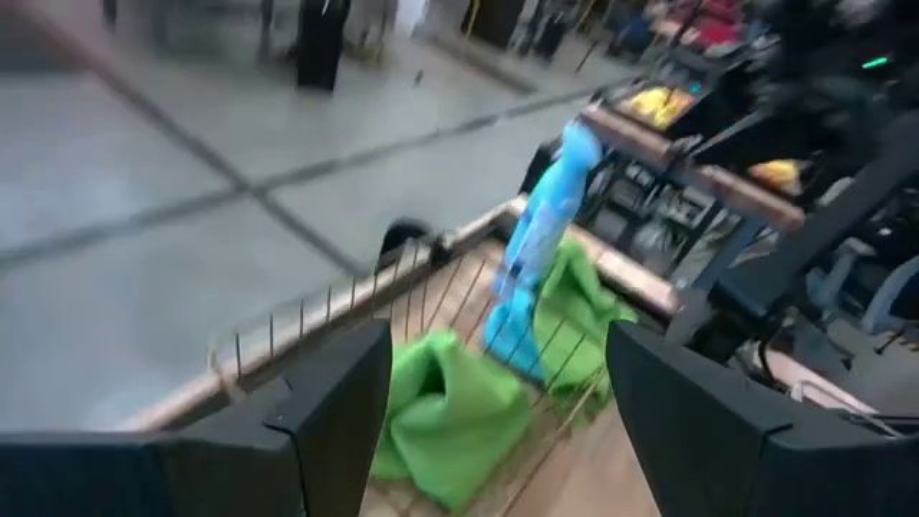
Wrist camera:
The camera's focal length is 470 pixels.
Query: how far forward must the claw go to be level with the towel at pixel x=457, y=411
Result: 20.7 centimeters
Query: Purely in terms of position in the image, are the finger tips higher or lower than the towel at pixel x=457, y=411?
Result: higher
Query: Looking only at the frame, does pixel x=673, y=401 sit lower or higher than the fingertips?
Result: lower
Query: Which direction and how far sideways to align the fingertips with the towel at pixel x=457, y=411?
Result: left by 1.5 centimeters
